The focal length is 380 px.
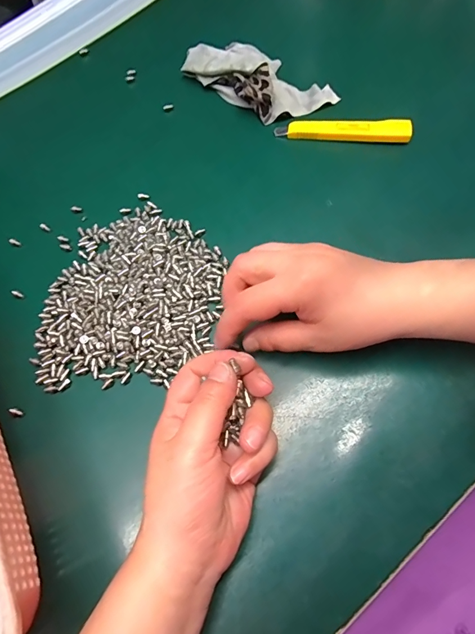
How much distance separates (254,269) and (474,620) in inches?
8.92

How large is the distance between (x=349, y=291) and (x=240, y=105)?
10.72 inches

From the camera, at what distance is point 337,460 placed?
251mm

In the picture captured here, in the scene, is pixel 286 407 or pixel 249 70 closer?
pixel 286 407

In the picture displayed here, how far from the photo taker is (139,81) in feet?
1.390

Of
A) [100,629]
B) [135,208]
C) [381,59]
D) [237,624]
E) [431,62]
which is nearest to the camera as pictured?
[100,629]

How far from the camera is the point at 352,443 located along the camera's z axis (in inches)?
10.01

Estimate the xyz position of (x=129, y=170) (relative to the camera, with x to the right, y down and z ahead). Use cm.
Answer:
(-10.6, -14.3, 36.9)

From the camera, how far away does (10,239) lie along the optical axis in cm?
34.1

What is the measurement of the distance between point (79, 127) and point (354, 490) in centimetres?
42.4

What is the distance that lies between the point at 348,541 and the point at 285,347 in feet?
0.412

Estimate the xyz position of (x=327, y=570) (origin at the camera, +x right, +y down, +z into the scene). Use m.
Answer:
(0.054, 0.151, 0.225)

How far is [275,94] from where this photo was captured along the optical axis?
37.6 centimetres

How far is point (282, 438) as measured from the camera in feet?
0.852

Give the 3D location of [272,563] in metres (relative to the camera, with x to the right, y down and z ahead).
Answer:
(0.021, 0.149, 0.229)

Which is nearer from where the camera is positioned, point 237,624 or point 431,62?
point 237,624

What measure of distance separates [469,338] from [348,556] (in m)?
0.156

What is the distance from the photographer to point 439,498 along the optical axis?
9.42 inches

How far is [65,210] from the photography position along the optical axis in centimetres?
35.2

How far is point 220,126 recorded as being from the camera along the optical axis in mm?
390

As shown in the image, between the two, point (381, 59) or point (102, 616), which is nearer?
point (102, 616)

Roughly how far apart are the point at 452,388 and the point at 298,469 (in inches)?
4.77

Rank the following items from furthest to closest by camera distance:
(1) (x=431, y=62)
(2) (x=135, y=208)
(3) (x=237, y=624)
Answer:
(1) (x=431, y=62), (2) (x=135, y=208), (3) (x=237, y=624)
